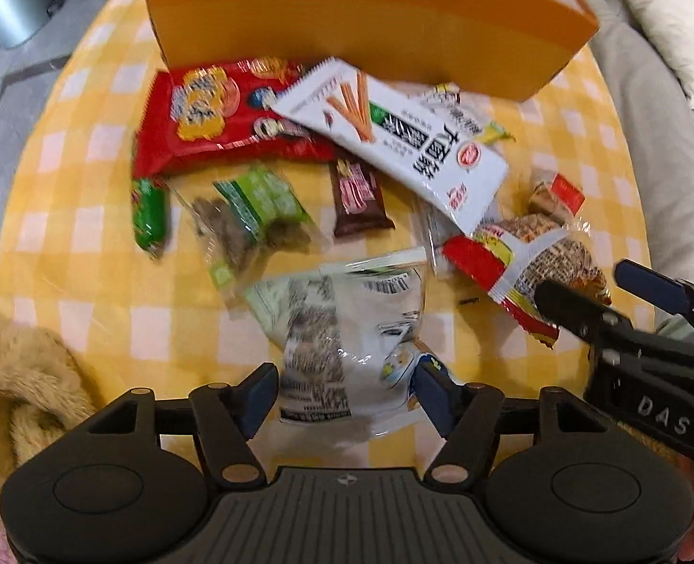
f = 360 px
Operator: Estimate the camera's range to the yellow checked cloth at (107, 273). A rough figure will do.
Robot: The depth is 18 cm.
Operator: Say the depth of the red bag at (212, 115). A rough figure will do.
Robot: Depth: 18 cm.
Operator: The brown bar at (359, 196) is how far from the camera? A rough figure will do.
Robot: It's 20 cm away.
